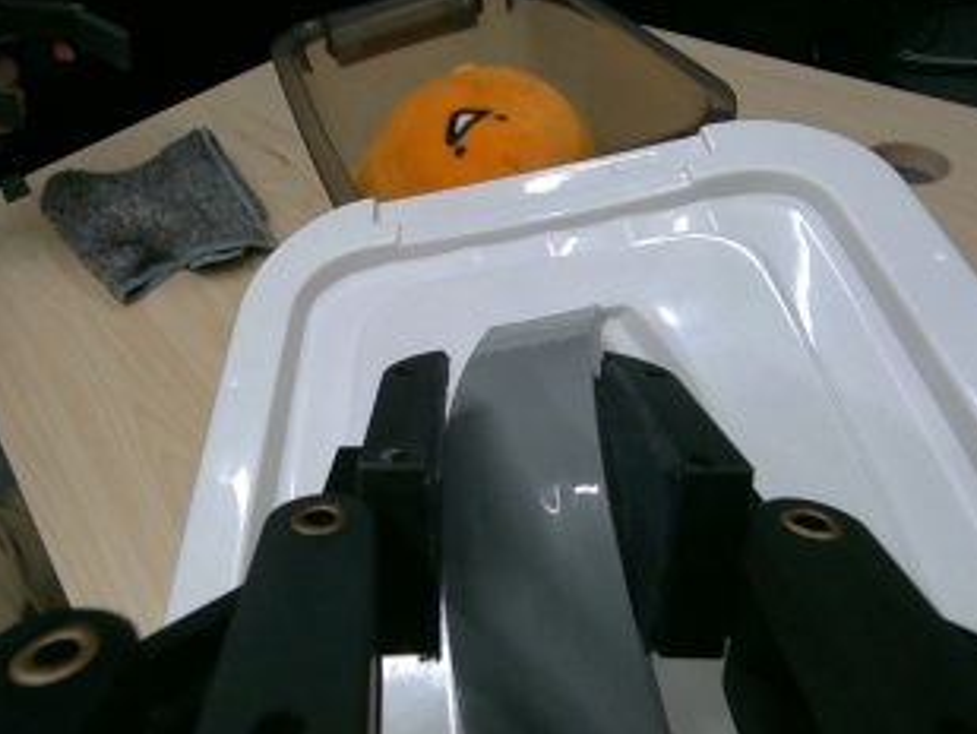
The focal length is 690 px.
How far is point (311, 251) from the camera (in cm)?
19.0
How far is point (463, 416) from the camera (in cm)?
8.9
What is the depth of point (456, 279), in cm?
17.9
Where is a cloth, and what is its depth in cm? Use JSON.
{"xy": [156, 207], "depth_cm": 45.5}
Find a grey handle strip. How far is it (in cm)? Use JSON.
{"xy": [529, 390], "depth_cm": 9.0}
